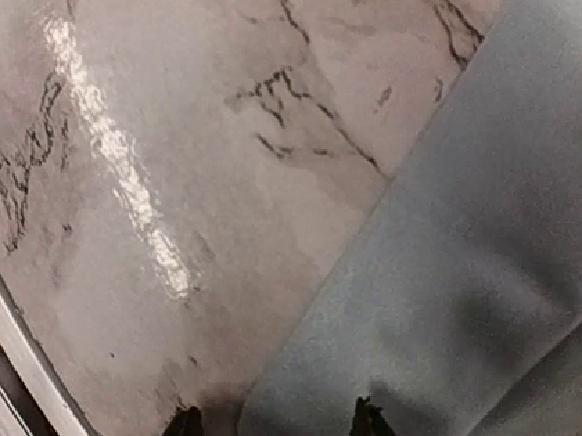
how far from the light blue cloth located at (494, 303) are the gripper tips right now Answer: I'd put it at 54 mm.
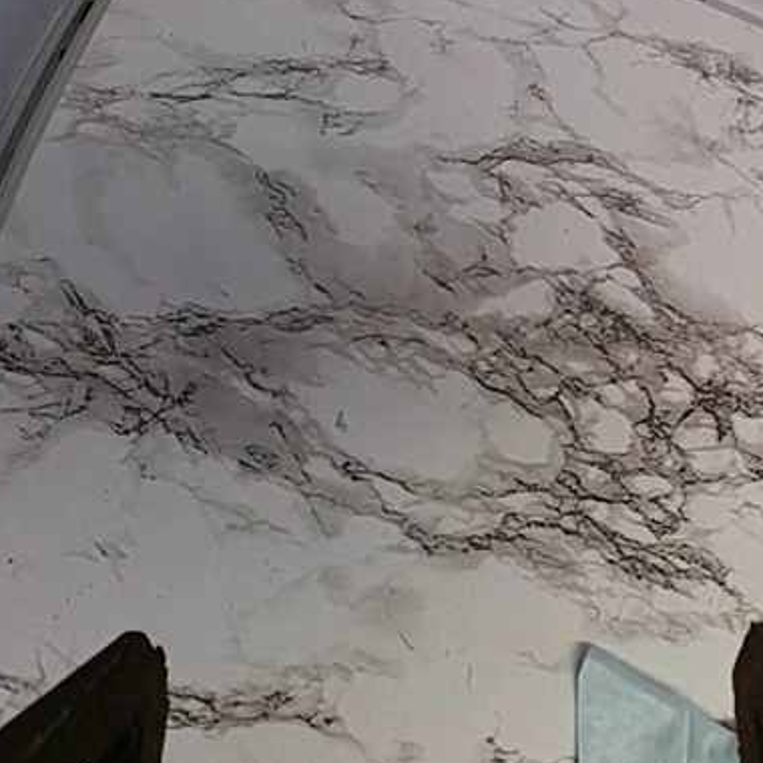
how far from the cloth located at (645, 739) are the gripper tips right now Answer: I'd put it at 223 mm.
